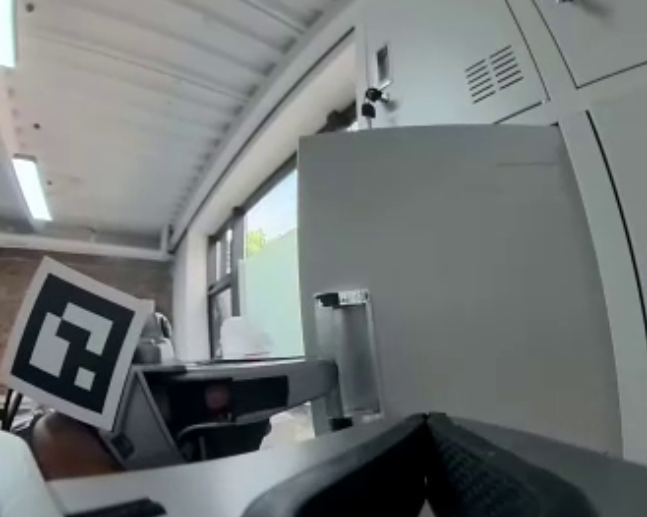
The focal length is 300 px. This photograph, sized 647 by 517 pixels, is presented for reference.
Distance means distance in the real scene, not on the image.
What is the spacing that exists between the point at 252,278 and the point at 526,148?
2636mm

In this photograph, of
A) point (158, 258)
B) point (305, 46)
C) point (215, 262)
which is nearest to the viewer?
point (305, 46)

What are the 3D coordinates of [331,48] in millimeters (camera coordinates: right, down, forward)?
(-28, -1158, 1503)

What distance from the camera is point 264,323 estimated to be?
8.075 feet

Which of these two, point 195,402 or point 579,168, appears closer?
point 195,402

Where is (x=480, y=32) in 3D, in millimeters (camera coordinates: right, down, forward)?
(181, -307, 299)

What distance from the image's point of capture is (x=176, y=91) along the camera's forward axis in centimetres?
200.8

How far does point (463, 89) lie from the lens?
1.035 feet

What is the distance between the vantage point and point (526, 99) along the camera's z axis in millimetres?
245

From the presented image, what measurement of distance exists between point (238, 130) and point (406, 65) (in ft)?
6.656

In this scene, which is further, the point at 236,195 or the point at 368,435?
the point at 236,195

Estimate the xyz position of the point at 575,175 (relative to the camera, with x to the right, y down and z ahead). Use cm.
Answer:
(22.2, -8.1, 20.0)

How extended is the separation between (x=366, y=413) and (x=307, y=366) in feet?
0.178

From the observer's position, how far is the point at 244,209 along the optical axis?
3081mm

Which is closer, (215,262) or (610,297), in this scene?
(610,297)

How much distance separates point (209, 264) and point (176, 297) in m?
0.695

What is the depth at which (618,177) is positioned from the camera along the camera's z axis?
0.164 m

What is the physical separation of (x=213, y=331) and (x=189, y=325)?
0.271 metres

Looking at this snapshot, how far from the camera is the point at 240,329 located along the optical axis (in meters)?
1.438

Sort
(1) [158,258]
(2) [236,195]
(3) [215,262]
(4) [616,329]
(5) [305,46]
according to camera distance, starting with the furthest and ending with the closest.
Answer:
(1) [158,258], (3) [215,262], (2) [236,195], (5) [305,46], (4) [616,329]

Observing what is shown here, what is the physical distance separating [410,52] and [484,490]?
529 millimetres

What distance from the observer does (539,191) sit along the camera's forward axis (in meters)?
0.207

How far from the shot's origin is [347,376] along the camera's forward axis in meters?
0.206
